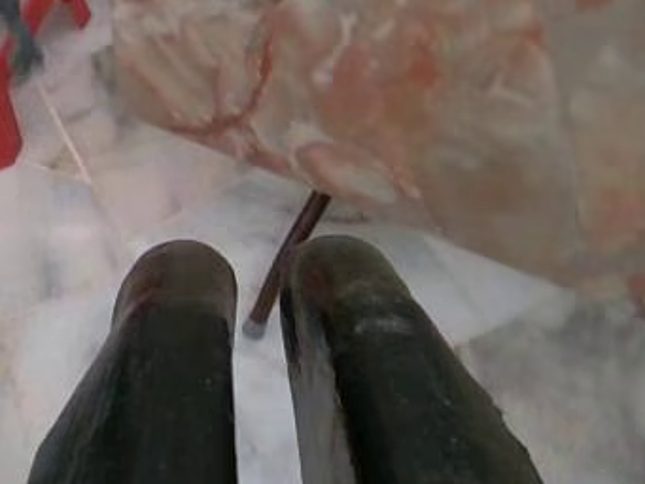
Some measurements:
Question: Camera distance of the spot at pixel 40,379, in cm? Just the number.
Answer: 82.7

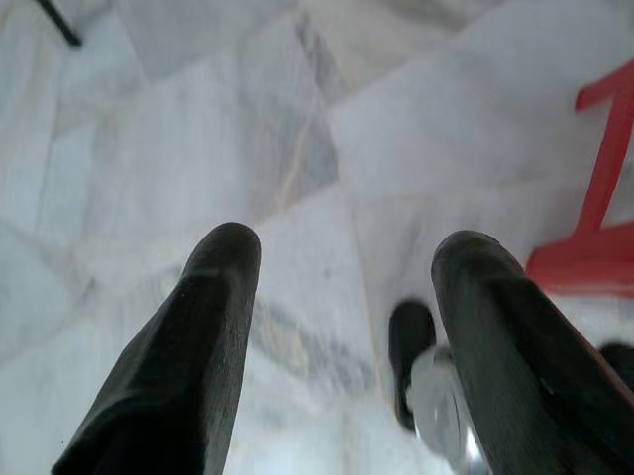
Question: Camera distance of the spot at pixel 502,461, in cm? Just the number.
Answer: 7.1

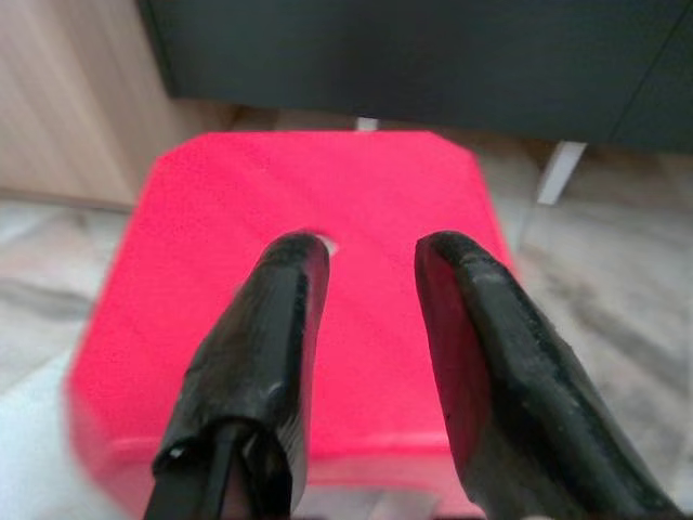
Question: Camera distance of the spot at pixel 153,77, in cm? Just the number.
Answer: 77.1

